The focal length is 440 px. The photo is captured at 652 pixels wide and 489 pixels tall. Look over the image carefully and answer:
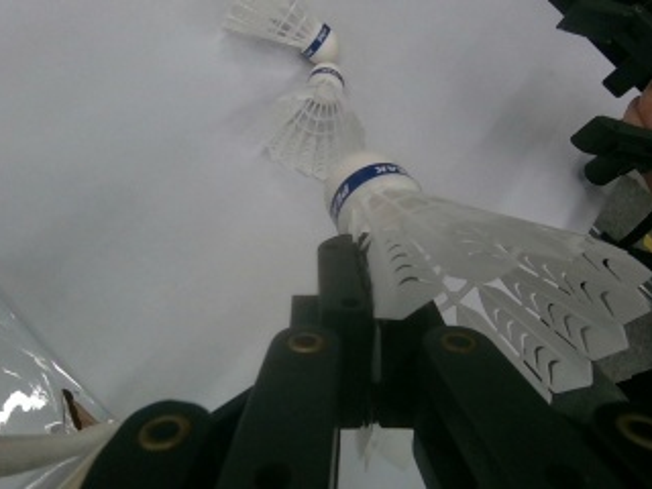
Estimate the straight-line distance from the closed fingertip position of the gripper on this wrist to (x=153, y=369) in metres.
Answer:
0.159

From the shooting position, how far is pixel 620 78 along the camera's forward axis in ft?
1.021

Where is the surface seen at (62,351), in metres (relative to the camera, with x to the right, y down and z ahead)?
(-0.131, 0.053, 0.214)

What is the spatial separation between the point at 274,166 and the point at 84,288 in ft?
0.438

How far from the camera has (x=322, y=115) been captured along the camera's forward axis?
0.312m

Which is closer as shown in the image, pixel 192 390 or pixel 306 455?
pixel 306 455

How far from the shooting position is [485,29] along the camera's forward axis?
0.407 meters

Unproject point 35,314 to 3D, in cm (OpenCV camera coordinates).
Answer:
(-14.5, 3.5, 21.6)

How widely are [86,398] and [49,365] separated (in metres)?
0.024

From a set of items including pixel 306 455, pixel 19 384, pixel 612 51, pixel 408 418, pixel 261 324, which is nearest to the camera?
pixel 306 455

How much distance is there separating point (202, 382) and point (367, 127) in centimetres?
20.8

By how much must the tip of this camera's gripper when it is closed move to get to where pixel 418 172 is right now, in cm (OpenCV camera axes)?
(6.2, -6.1, 21.4)

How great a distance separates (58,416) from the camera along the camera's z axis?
0.205m

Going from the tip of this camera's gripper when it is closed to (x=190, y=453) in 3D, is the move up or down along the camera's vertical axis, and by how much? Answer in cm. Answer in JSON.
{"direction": "down", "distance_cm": 1.8}

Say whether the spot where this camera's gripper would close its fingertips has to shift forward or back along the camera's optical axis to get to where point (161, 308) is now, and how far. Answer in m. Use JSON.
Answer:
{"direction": "forward", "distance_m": 0.123}

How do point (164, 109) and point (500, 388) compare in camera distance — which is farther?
point (164, 109)

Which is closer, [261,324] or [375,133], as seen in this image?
[261,324]

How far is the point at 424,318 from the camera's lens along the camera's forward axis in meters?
0.084

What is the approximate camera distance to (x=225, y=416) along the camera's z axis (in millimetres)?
65

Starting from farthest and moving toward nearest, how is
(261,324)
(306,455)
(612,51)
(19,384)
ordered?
1. (612,51)
2. (261,324)
3. (19,384)
4. (306,455)

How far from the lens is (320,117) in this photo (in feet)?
1.021

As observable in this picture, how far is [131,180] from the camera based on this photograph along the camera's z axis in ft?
0.832

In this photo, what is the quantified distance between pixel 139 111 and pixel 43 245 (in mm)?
99

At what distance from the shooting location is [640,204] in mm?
1421

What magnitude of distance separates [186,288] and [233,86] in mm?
142

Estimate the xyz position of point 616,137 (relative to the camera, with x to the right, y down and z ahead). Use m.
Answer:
(0.161, -0.059, 0.248)

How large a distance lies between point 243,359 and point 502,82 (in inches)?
12.73
